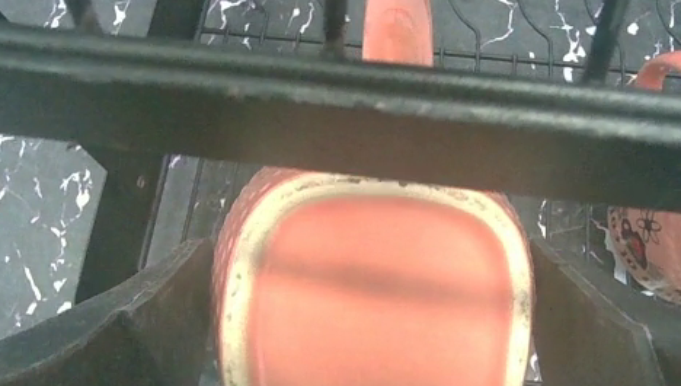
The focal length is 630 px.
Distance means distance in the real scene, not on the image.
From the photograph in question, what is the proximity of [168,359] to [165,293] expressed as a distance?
11 mm

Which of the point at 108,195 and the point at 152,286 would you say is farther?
the point at 108,195

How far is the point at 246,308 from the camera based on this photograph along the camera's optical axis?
4.40 inches

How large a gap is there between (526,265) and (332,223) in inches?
1.40

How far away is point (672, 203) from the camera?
0.06 metres

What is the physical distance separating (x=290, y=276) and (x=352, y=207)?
0.64 inches

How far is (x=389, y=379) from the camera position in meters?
0.11

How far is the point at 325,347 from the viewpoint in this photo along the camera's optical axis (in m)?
0.11

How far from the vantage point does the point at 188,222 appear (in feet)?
1.01

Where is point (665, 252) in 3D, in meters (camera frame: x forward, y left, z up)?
(0.230, -0.123, -0.023)

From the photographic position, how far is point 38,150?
326 millimetres

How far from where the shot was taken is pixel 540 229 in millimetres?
297

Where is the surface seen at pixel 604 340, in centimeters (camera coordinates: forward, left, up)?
(9.4, -4.0, -2.2)

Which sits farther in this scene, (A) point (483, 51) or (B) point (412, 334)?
(A) point (483, 51)

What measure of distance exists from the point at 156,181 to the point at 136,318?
0.19m

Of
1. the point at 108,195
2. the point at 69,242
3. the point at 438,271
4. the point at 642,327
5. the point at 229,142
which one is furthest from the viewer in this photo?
the point at 69,242

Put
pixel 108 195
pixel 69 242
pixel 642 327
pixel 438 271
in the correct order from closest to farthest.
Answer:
pixel 642 327
pixel 438 271
pixel 108 195
pixel 69 242

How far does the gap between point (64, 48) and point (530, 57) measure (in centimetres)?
30.2

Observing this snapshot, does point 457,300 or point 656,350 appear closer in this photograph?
point 656,350

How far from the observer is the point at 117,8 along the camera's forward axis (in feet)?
1.15

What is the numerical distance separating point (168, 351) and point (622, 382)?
0.07 metres

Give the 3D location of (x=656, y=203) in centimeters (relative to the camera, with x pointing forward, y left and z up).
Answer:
(5.9, -3.1, -0.1)

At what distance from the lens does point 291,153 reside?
62 mm
